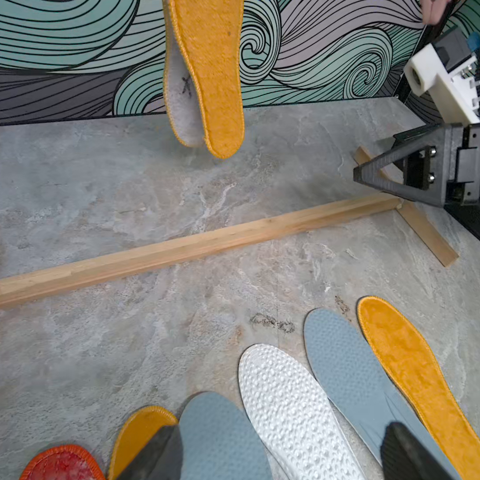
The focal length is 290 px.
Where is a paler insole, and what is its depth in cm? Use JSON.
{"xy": [283, 398], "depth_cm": 31.4}
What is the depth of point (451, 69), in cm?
27.5
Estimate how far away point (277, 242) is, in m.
0.434
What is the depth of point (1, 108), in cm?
45.3
